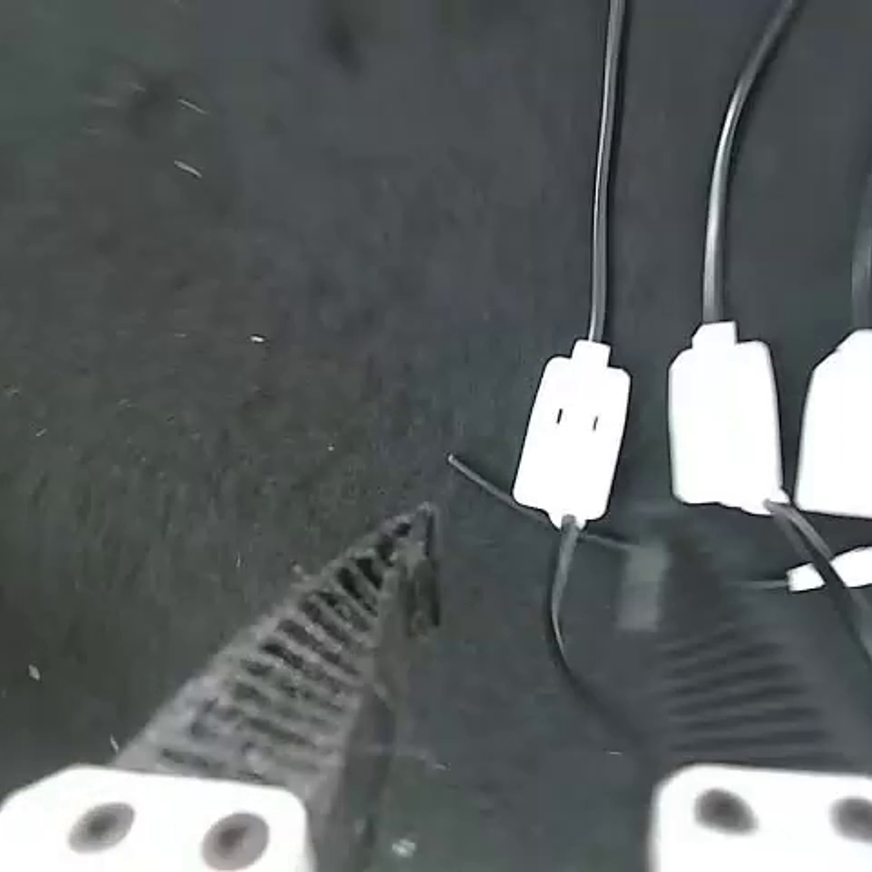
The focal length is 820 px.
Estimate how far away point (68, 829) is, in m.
0.071
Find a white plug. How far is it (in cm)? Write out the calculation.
Position in the image: (723, 395)
Endpoints: (717, 324), (728, 505)
Size in the image = √((728 - 717)² + (505 - 324)²) = 181 px
Physical size ≈ 6.0 cm
Depth = focal length · physical size / size in the image = 820 · 6.0 / 181 = 27.2 cm
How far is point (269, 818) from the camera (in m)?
0.073
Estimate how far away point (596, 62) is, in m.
0.272
